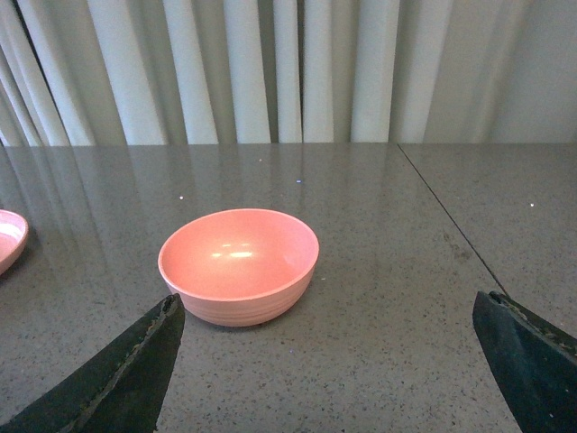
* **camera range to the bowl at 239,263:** 366 millimeters
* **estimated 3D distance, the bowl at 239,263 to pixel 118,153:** 416 millimeters
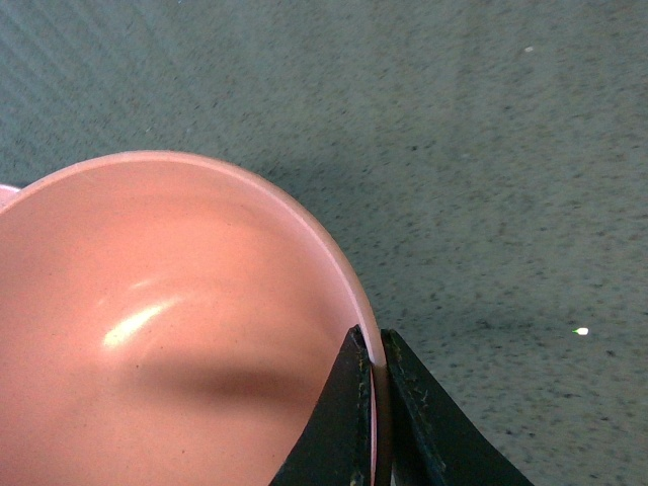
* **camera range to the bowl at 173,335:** 144 millimeters
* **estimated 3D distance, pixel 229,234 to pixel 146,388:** 64 millimeters
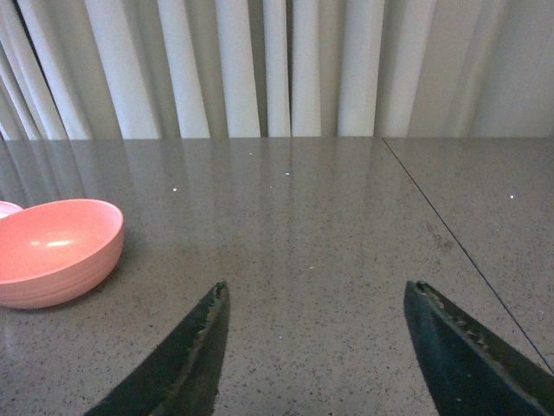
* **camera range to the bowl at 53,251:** 348 millimeters
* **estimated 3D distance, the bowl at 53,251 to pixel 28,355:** 119 millimeters
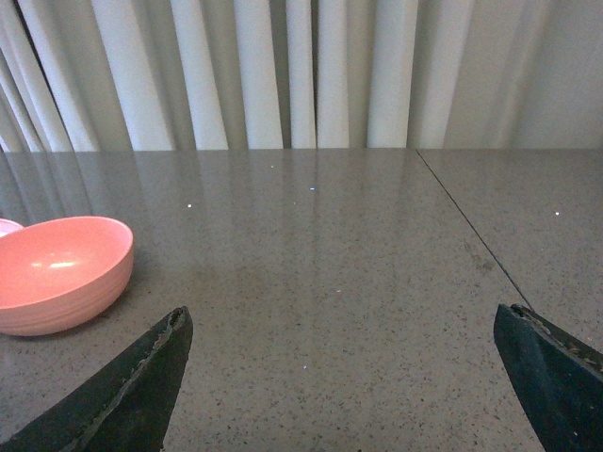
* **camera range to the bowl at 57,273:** 348 millimeters
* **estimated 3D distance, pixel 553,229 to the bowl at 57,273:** 534 millimeters
